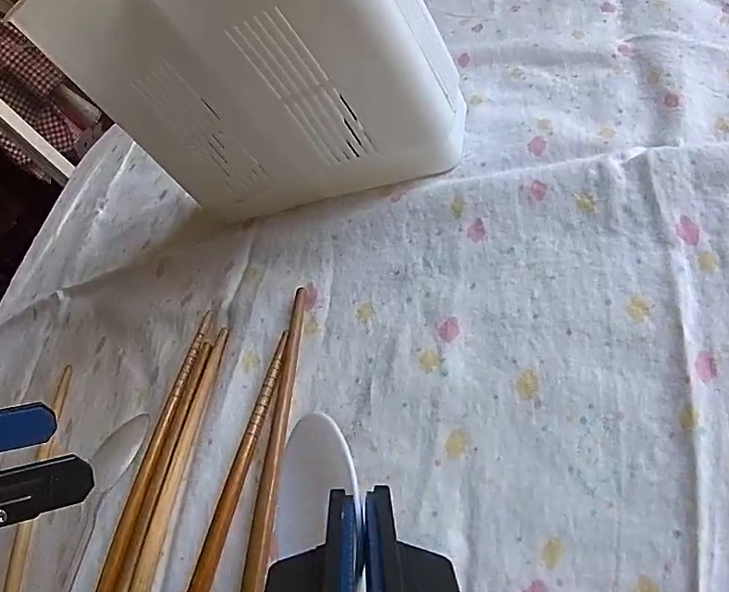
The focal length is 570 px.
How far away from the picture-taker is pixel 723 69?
0.195 meters

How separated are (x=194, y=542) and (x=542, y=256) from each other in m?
0.158

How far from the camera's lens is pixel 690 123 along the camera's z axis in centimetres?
18.7

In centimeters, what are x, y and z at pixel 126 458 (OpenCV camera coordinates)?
(-10.6, 7.0, 23.0)

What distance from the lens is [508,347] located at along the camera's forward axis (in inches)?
6.83

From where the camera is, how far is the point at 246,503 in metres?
0.186

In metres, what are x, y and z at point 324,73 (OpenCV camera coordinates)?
(-0.014, -0.082, 0.199)

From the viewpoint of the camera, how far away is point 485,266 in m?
0.197

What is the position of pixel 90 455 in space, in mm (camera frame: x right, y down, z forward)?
(-133, 74, 245)

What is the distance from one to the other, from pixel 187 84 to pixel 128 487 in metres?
0.170

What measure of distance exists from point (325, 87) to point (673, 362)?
0.497ft

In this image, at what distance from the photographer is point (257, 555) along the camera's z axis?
16.6cm

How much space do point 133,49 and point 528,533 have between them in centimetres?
21.6

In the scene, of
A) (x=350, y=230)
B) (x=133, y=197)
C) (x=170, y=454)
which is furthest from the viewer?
(x=133, y=197)

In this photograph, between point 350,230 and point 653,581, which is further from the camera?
point 350,230

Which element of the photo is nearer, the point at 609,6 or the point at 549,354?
the point at 549,354

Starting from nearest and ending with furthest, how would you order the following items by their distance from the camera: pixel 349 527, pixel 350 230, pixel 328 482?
1. pixel 349 527
2. pixel 328 482
3. pixel 350 230

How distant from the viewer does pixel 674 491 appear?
124 millimetres

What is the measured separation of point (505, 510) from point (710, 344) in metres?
0.075

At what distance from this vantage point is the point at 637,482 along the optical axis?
0.130 m

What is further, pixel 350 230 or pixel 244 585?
pixel 350 230

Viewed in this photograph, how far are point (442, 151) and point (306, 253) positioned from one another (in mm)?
72

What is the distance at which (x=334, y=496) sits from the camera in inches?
4.37
